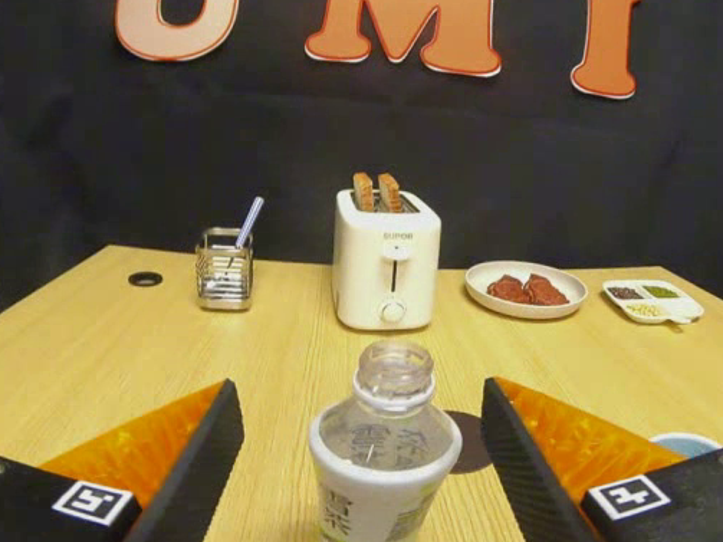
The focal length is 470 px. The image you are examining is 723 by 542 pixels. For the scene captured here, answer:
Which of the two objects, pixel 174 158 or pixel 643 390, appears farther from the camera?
pixel 174 158

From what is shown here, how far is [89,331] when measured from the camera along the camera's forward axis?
1.671 feet

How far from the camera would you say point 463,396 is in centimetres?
48.0

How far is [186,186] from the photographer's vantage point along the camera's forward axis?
0.796 metres

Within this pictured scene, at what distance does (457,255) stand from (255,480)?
648mm

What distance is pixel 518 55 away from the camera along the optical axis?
75.6 cm

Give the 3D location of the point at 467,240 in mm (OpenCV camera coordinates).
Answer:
(202, -62, 879)

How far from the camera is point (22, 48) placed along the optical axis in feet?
2.162

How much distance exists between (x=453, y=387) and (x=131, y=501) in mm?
448

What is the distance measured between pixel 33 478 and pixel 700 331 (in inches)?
31.14

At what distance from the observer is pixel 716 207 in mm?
924

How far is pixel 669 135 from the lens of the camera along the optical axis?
851 mm

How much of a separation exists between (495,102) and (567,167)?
213 millimetres

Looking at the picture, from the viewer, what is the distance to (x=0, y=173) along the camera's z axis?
73.9 cm

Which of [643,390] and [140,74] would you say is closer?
[643,390]

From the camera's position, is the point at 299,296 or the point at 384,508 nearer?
the point at 384,508

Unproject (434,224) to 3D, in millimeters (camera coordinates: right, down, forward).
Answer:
(89, -63, 566)

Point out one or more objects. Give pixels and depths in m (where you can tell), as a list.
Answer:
- small divided dish [651,301]: 0.695 m
- tabletop [62,355]: 0.455 m
- dark round coaster [470,442]
- bottle [380,470]: 0.169 m
- white toaster [387,259]: 0.560 m
- wire holder [224,268]
